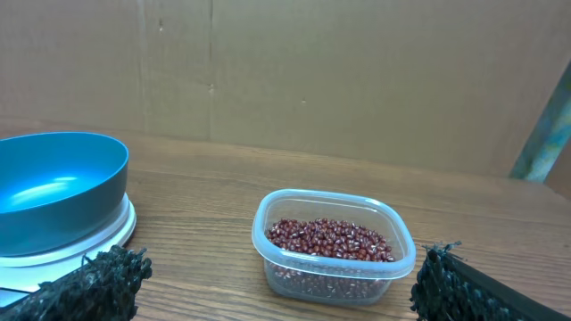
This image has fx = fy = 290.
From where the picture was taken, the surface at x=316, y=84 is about 57 centimetres away.
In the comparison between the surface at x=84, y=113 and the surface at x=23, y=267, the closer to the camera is the surface at x=23, y=267.
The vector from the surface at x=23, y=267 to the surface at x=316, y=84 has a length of 49 centimetres.
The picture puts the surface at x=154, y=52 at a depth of 56 centimetres.
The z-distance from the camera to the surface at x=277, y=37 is 54 centimetres.
